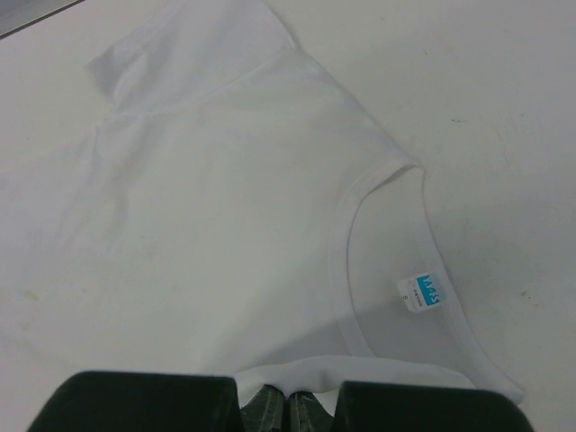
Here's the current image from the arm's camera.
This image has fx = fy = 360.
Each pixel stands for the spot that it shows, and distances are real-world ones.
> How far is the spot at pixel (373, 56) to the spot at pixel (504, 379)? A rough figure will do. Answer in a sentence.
It comes to 10 in.
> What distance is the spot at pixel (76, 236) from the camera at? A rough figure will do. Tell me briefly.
Looks like 12 in.
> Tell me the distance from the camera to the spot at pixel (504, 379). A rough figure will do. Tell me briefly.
10 in.
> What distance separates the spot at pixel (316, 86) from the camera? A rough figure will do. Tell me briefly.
10 in or so.
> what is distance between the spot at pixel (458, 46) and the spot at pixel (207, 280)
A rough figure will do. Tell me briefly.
10 in or so.
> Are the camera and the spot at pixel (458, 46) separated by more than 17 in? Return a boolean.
False
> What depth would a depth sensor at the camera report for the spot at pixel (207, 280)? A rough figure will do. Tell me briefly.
11 in, roughly.
